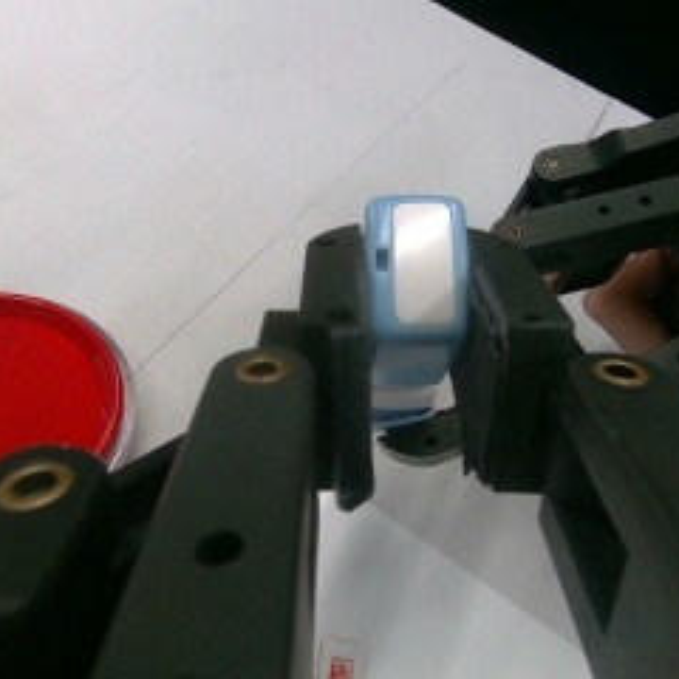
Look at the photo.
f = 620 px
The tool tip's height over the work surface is 0.104 m.
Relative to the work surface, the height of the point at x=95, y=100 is 0.000 m.
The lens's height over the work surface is 0.183 m.
